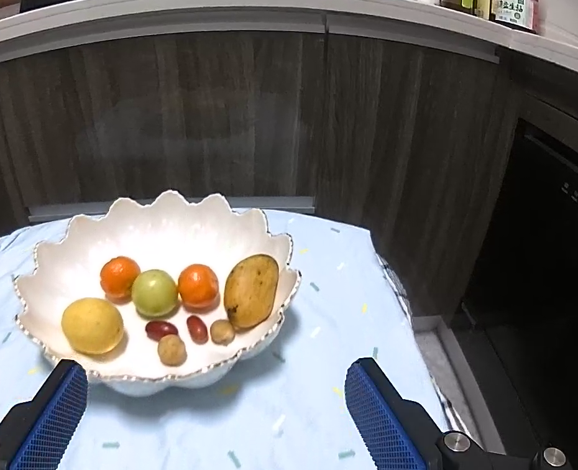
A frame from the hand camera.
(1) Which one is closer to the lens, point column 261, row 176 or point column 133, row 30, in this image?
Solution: point column 133, row 30
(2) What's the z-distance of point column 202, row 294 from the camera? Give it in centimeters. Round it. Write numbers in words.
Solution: thirty-seven centimetres
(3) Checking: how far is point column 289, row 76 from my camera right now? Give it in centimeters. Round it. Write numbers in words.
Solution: sixty centimetres
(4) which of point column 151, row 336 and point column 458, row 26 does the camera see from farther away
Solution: point column 458, row 26
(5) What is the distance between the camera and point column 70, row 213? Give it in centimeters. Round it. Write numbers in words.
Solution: sixty-five centimetres
